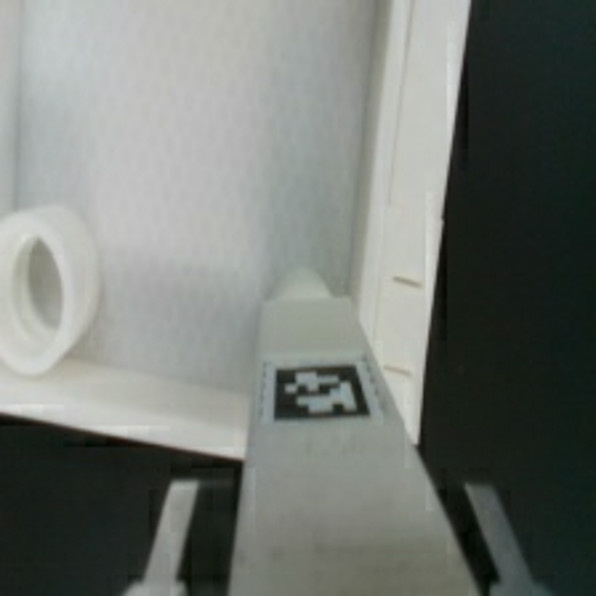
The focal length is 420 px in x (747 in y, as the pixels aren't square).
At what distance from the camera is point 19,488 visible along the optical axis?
0.608 ft

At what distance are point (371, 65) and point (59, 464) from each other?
166 millimetres

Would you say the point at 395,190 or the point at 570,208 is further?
the point at 570,208

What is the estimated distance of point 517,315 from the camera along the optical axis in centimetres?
19.4

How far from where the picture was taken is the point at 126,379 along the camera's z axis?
17.7 centimetres

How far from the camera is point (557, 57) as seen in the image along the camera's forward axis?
18.4cm

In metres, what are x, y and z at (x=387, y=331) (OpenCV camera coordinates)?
(0.033, 0.008, 0.162)

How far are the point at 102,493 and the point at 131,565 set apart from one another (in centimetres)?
2.3

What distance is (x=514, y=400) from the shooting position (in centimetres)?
19.7

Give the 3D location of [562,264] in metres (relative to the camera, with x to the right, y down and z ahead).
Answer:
(0.119, -0.007, 0.193)

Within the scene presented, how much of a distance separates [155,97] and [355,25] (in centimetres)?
8.4

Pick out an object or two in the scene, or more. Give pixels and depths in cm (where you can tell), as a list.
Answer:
- round socket (38, 294): 17.3 cm
- held leg (325, 400)
- white desk panel (214, 187): 17.8 cm

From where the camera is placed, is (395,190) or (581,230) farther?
(581,230)

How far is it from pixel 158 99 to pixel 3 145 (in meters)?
0.061

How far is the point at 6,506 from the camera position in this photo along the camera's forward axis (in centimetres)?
18.6

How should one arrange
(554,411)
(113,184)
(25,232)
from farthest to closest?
1. (554,411)
2. (113,184)
3. (25,232)

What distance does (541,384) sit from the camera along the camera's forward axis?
197 millimetres

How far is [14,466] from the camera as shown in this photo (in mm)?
184
